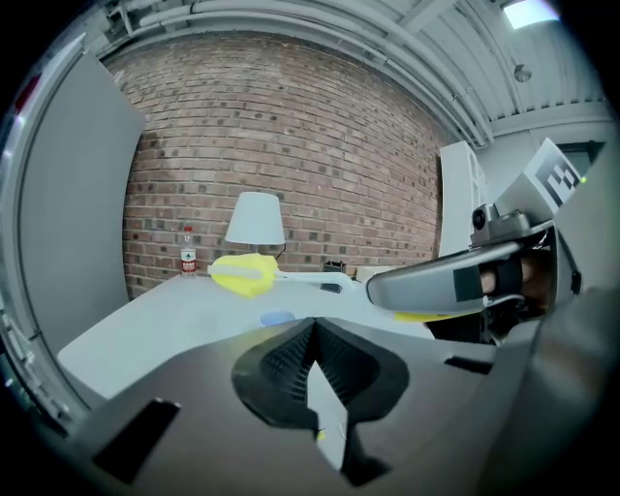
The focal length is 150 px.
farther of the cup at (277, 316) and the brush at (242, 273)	the cup
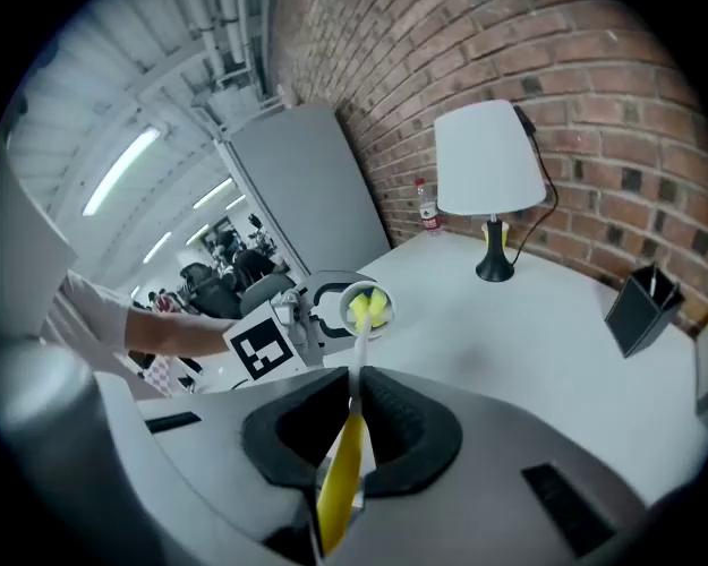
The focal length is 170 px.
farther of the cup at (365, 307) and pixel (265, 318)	the cup at (365, 307)
